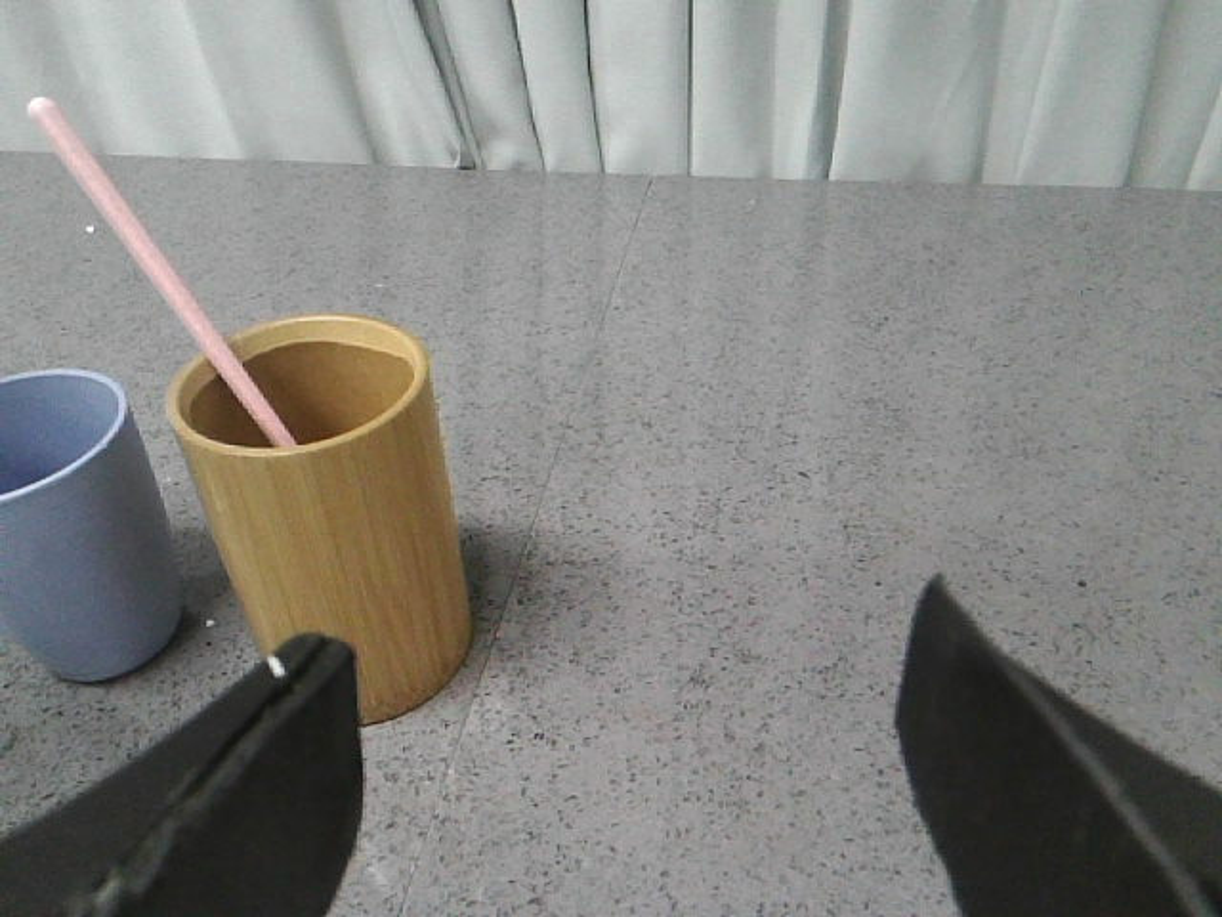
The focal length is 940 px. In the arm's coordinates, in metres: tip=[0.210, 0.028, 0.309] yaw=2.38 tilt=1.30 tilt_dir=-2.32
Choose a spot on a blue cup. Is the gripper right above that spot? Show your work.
Blue cup: at (90, 593)
Spot straight below the gripper: below the image
Gap right in the image ≈ -0.199 m
Gap up in the image ≈ 0.167 m
Image right, in the arm's axes = (cos(yaw), sin(yaw)) = (cos(2.38), sin(2.38)) = (-0.724, 0.690)
Image up, in the arm's axes = (-sin(yaw), cos(yaw)) = (-0.690, -0.724)
Move = gap right × image right + gap up × image up = -0.199 × (-0.724, 0.690) + 0.167 × (-0.690, -0.724) = (0.029, -0.258) m
Target = tip + move = (0.210, 0.028) + (0.029, -0.258) = (0.239, -0.230) m
Length of the move = √(0.029² + (-0.258)²) = 0.260 m
Lined up (within 0.02 m)? 0.260 ≥ 0.02, so no
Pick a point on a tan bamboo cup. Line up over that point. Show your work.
Tan bamboo cup: at (333, 526)
Spot straight below the gripper: below the image
Gap right in the image ≈ -0.098 m
Gap up in the image ≈ 0.149 m
Image right, in the arm's axes = (cos(yaw), sin(yaw)) = (cos(2.38), sin(2.38)) = (-0.724, 0.690)
Image up, in the arm's axes = (-sin(yaw), cos(yaw)) = (-0.690, -0.724)
Move = gap right × image right + gap up × image up = -0.098 × (-0.724, 0.690) + 0.149 × (-0.690, -0.724) = (-0.032, -0.175) m
Target = tip + move = (0.210, 0.028) + (-0.032, -0.175) = (0.178, -0.147) m
Length of the move = √((-0.032)² + (-0.175)²) = 0.178 m
Lined up before moving (within 0.02 m)? 0.178 ≥ 0.02, so no
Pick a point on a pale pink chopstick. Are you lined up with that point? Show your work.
Pale pink chopstick: at (73, 153)
Spot straight below the gripper: below the image
Gap right in the image ≈ -0.161 m
Gap up in the image ≈ 0.200 m
Image right, in the arm's axes = (cos(yaw), sin(yaw)) = (cos(2.38), sin(2.38)) = (-0.724, 0.690)
Image up, in the arm's axes = (-sin(yaw), cos(yaw)) = (-0.690, -0.724)
Move = gap right × image right + gap up × image up = -0.161 × (-0.724, 0.690) + 0.200 × (-0.690, -0.724) = (-0.021, -0.256) m
Target = tip + move = (0.210, 0.028) + (-0.021, -0.256) = (0.189, -0.228) m
Length of the move = √((-0.021)² + (-0.256)²) = 0.257 m
Lined up (within 0.02 m)? 0.257 ≥ 0.02, so no
